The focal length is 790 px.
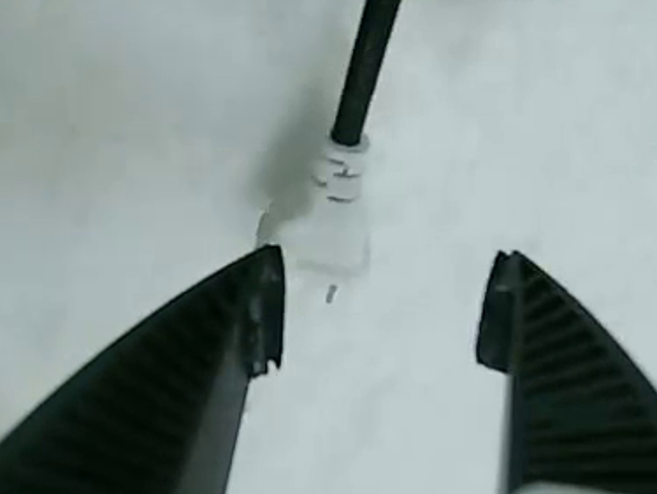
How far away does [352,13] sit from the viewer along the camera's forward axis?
0.15 meters

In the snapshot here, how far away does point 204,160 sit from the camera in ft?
0.56

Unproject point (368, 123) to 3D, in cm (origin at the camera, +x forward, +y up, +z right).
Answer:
(16.0, 2.5, 0.8)

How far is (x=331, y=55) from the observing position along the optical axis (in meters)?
0.15

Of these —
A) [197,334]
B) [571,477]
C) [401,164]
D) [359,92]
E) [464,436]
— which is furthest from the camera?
[464,436]

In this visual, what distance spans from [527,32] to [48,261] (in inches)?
4.85

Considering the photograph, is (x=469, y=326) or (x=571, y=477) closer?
(x=571, y=477)

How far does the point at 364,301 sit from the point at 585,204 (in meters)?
0.06

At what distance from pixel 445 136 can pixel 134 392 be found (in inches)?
3.36

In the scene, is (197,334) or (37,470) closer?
(37,470)

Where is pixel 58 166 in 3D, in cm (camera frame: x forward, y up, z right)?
(17.6, 1.8, -6.0)

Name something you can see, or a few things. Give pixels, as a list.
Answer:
- small white plug (327, 222)

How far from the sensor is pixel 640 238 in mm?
169

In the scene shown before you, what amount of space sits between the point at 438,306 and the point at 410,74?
0.196ft

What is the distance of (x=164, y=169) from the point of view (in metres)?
0.17

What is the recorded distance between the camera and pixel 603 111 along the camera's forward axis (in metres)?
0.15

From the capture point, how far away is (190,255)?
0.19m

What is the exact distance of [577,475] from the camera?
8.7 cm
